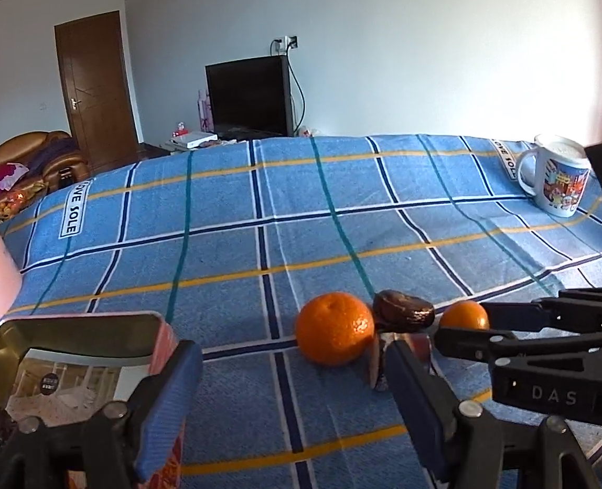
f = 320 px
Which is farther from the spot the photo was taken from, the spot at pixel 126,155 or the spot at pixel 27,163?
the spot at pixel 126,155
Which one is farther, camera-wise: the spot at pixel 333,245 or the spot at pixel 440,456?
the spot at pixel 333,245
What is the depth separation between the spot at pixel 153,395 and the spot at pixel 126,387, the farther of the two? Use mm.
89 mm
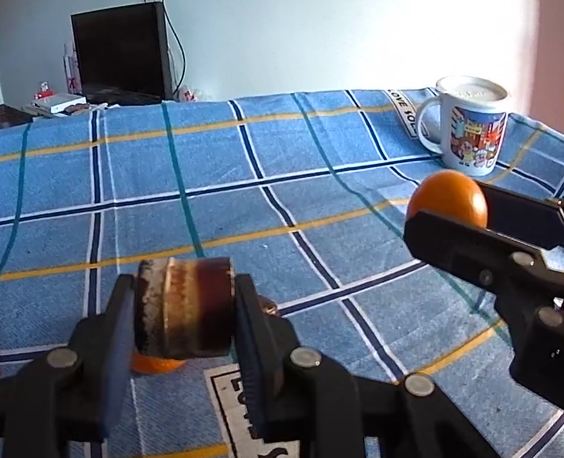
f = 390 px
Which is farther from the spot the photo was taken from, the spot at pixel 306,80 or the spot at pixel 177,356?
the spot at pixel 306,80
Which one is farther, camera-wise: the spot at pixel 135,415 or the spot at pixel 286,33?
the spot at pixel 286,33
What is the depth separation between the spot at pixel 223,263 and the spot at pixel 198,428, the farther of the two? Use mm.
41 mm
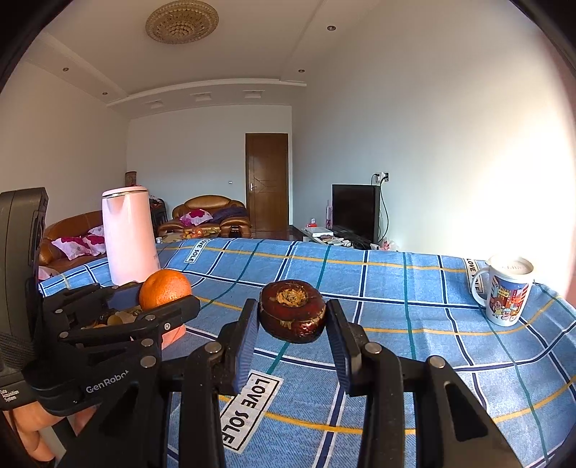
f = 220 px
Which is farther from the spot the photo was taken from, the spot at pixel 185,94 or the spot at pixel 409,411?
the spot at pixel 185,94
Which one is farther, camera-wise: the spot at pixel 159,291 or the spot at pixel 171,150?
the spot at pixel 171,150
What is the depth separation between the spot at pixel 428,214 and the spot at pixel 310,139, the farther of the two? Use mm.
1987 mm
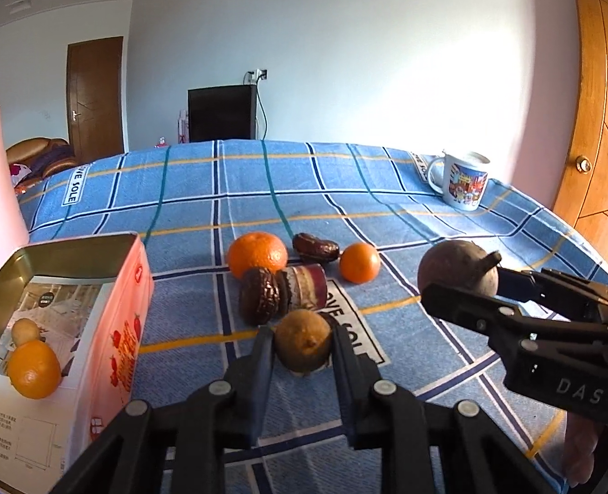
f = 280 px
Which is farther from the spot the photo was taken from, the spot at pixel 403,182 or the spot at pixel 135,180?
the spot at pixel 403,182
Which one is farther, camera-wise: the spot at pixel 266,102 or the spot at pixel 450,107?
the spot at pixel 266,102
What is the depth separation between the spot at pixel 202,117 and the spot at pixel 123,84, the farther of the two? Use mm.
1169 mm
